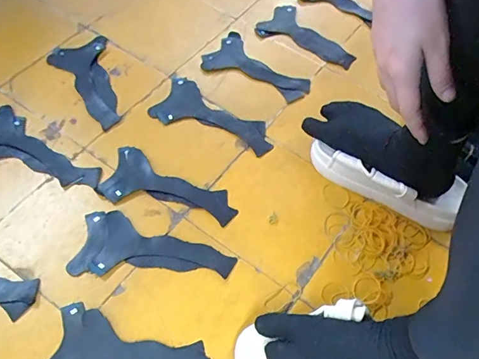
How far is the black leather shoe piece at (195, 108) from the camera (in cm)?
68.4
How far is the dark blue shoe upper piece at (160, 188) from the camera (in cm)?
61.9
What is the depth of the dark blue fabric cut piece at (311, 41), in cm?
79.5
